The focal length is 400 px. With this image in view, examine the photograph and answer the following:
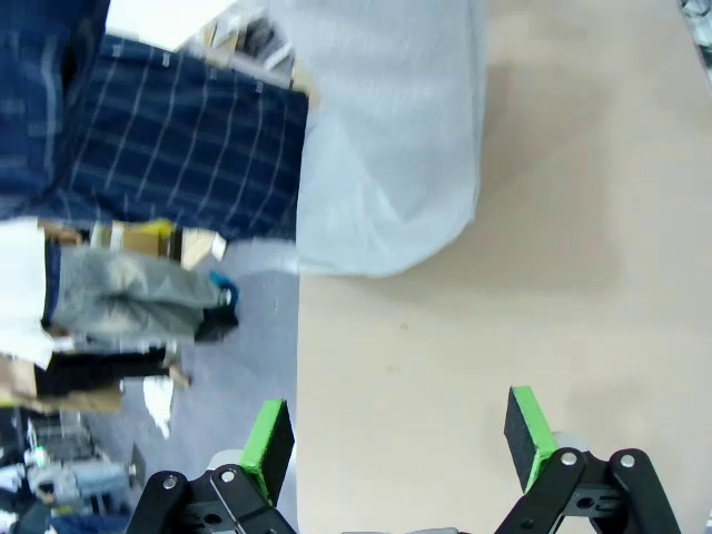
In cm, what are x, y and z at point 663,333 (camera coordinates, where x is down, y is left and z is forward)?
(6.1, -30.8, 31.3)

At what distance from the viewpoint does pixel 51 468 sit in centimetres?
221.1

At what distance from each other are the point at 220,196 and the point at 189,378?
210.3 centimetres

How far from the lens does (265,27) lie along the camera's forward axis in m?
2.047

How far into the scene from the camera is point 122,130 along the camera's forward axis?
1.460 feet

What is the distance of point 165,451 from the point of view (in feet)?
8.226

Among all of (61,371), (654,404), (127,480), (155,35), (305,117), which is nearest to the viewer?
(654,404)

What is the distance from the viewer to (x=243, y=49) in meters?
2.171

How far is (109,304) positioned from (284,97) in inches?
65.77

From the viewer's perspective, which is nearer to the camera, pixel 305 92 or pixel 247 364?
pixel 305 92

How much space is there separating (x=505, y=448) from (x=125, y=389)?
3.437m

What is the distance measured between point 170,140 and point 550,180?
0.484 meters

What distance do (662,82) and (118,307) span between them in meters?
2.184

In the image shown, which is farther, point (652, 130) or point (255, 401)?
point (255, 401)

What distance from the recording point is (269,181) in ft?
2.031

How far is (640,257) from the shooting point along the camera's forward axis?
1.095ft

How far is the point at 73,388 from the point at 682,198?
2.571 meters

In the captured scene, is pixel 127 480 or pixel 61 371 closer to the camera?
pixel 61 371

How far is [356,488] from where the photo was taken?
0.519 meters

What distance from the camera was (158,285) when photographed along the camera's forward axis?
1.905 metres

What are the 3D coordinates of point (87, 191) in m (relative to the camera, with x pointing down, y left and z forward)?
(-0.107, 0.356, 0.449)

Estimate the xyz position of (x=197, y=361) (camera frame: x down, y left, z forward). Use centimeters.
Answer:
(54.2, 95.3, 229.0)

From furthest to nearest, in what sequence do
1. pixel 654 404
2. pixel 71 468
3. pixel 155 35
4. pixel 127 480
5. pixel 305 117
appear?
pixel 127 480
pixel 71 468
pixel 155 35
pixel 305 117
pixel 654 404
